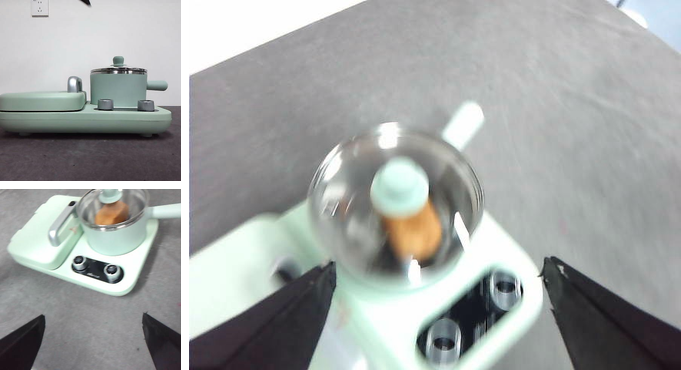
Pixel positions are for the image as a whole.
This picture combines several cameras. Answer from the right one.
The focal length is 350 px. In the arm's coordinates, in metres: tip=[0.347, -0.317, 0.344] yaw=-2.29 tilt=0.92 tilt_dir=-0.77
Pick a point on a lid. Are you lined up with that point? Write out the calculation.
Lid: pixel (395, 202)
Spot straight below the gripper: (425, 355)
Offset right in the image ≈ -0.030 m
Offset up in the image ≈ 0.101 m
Image right, in the arm's axes = (cos(yaw), sin(yaw)) = (cos(-2.29), sin(-2.29)) = (-0.659, -0.752)
Image up, in the arm's axes = (-sin(yaw), cos(yaw)) = (0.752, -0.659)
Move = offset right · image right + offset up · image up = -0.030 · (-0.659, -0.752) + 0.101 · (0.752, -0.659) = (0.096, -0.044) m
New position = tip + move = (0.347, -0.317) + (0.096, -0.044) = (0.443, -0.361) m
Length of the move = √(0.096² + (-0.044)²) = 0.106 m
Lined up (within 0.02 m)? 0.106 ≥ 0.02, so no
